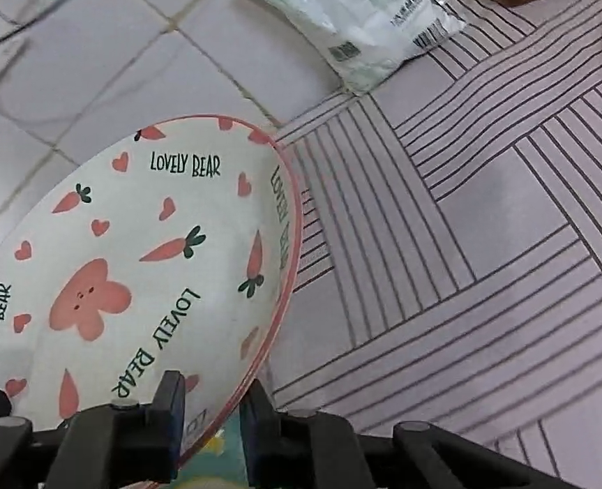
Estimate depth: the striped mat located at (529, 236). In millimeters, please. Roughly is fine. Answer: 239 millimetres
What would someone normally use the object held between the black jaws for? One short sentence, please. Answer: It is normally used for holding or serving food.
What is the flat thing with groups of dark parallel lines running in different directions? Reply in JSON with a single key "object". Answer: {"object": "patterned cloth or mat"}
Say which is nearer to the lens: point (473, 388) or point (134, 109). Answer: Point (473, 388)
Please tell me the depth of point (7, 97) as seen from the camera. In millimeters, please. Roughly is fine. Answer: 362 millimetres
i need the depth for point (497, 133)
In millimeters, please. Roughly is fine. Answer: 281 millimetres
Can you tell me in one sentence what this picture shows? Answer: A black gripper holds a white dish with a pink rim, decorated with carrots, hearts and the words "LOVELY BEAR", above a surface with a line pattern and pale tiles, with a whitish plastic packet near the top.
